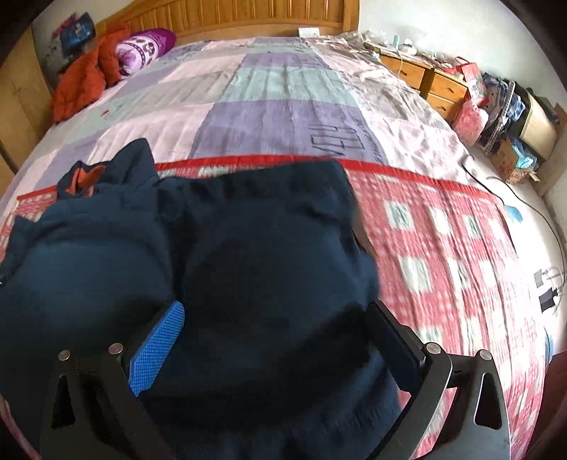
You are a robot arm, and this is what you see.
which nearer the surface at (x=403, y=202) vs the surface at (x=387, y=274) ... The surface at (x=387, y=274)
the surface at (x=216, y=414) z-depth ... 9 cm
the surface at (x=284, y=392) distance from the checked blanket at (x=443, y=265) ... 22 cm
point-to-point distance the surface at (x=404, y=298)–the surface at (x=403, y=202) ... 13 cm
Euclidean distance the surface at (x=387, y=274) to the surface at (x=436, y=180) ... 21 cm
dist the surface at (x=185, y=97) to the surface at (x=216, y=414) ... 61 cm
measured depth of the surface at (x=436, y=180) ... 28 cm
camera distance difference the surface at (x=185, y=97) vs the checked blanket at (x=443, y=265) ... 24 cm
